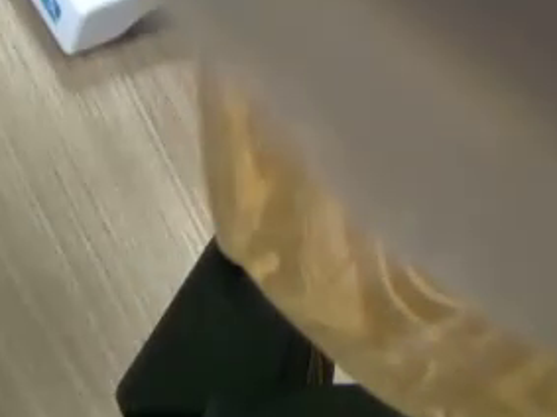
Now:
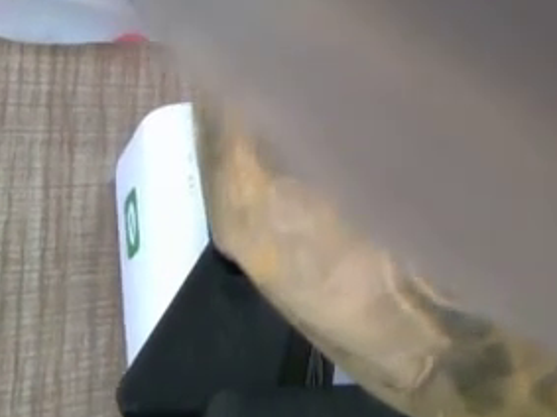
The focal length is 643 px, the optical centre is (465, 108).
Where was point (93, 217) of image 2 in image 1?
out of view
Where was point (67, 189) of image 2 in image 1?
out of view
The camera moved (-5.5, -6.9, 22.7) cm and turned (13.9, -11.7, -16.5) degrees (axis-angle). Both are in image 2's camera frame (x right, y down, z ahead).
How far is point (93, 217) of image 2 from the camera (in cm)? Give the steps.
Match in image 1: out of view, so can't triangulate
Depth by eye ≈ 17.6 cm
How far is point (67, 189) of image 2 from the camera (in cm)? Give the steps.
Match in image 1: out of view, so can't triangulate
Depth by eye ≈ 17.6 cm
